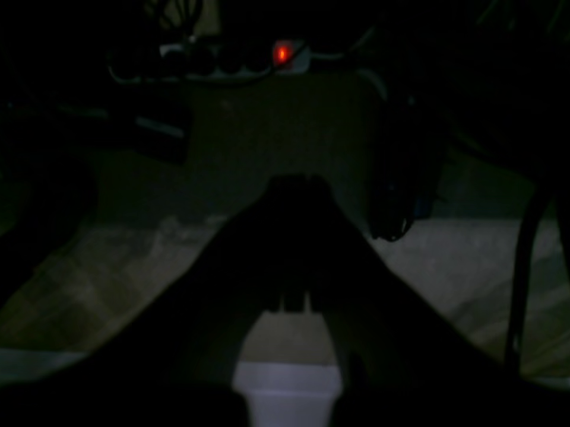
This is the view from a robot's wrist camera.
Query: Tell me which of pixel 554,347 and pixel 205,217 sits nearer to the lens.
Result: pixel 205,217
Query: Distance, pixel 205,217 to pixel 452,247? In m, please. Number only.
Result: 0.605
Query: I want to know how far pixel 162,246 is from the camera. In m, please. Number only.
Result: 0.847
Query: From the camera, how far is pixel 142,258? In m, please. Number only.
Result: 0.877
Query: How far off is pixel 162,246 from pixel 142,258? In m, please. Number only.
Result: 0.082
